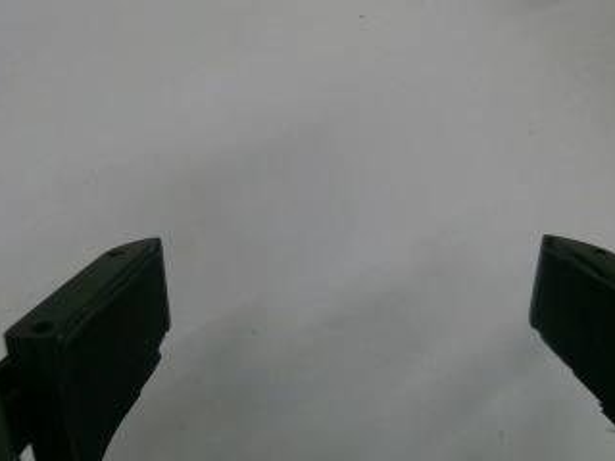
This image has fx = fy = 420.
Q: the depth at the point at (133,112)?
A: 17cm
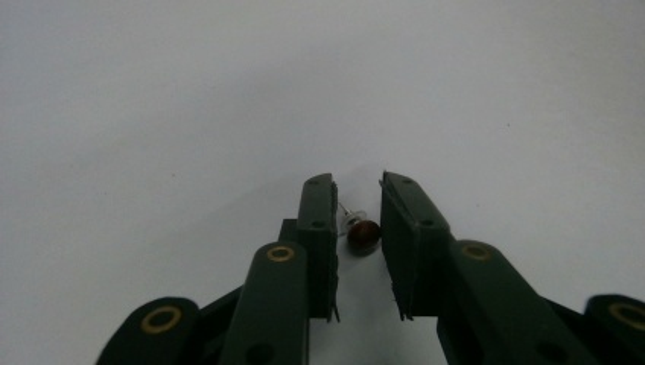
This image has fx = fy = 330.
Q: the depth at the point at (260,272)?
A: 6cm
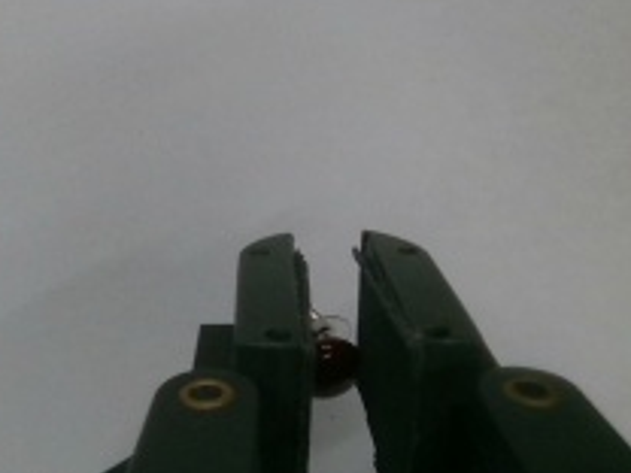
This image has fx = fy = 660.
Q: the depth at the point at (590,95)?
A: 17cm
